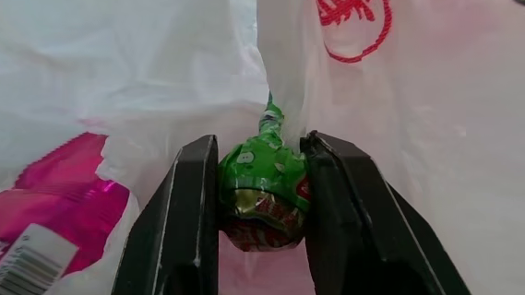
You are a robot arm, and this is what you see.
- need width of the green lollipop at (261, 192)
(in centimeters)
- Best guess: 1.8 centimeters.
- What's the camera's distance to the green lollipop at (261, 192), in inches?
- It's roughly 3.0 inches from the lens.
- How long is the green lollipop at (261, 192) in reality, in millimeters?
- Estimated 33 millimeters.
